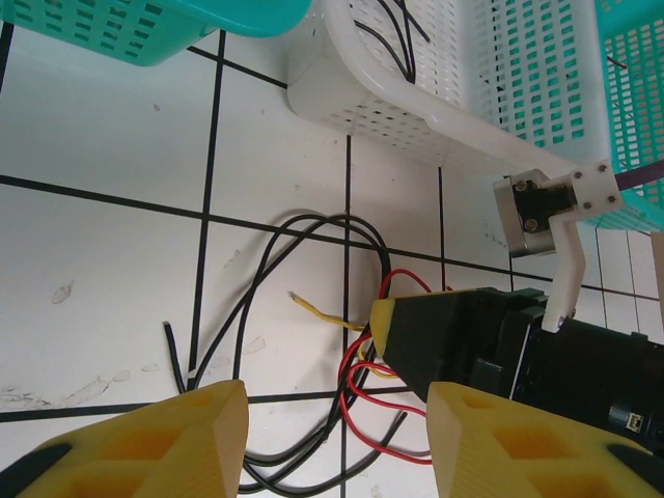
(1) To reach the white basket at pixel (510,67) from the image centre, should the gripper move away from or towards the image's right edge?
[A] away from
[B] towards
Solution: [B] towards
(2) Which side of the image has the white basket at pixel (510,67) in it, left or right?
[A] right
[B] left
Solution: [A] right
